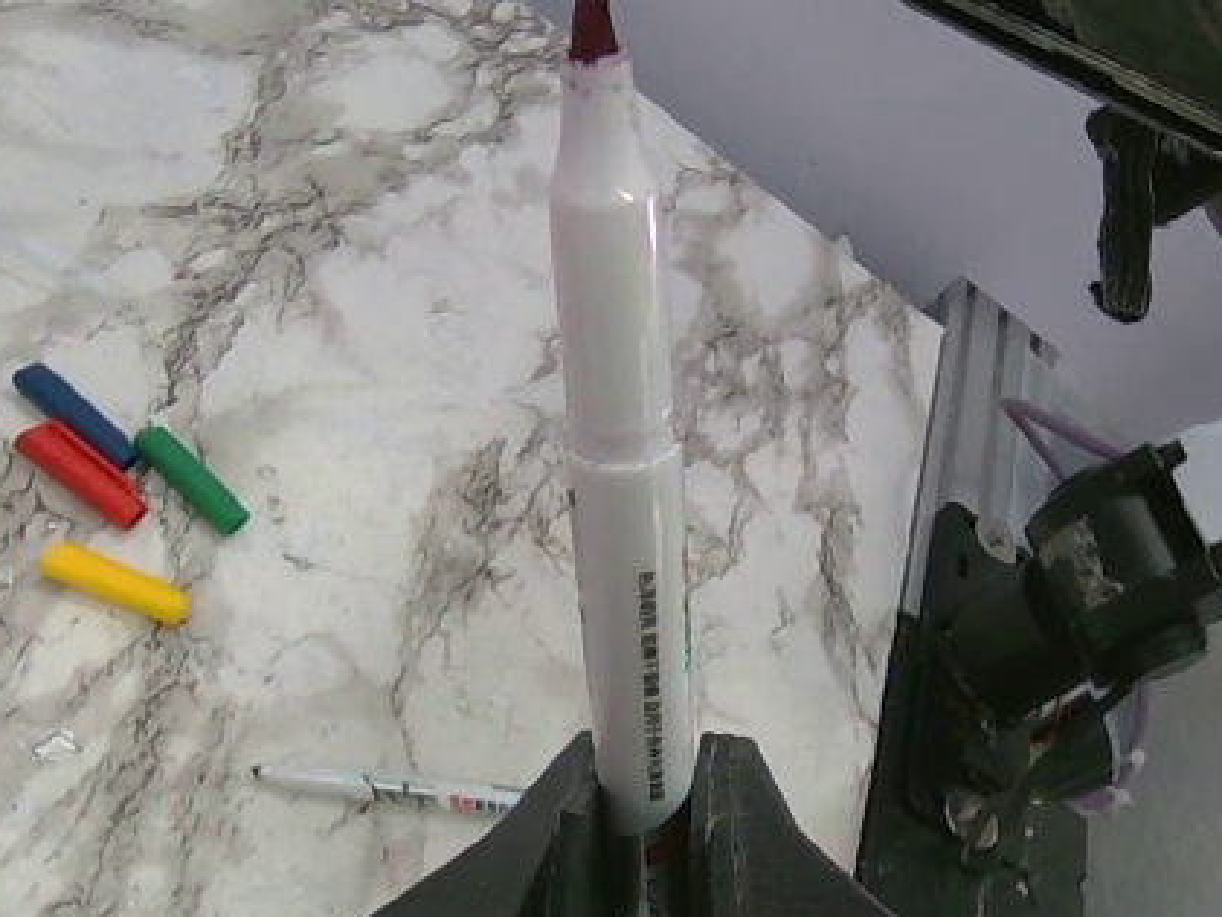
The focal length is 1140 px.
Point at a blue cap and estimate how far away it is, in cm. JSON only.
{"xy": [42, 384], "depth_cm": 35.5}
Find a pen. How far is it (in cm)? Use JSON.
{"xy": [602, 190], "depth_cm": 7.8}
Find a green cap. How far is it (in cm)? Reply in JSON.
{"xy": [158, 445], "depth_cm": 36.8}
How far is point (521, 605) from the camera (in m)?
0.434
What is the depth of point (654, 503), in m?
0.095
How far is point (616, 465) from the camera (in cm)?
9.2
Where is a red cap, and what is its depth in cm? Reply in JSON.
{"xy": [53, 445], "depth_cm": 34.8}
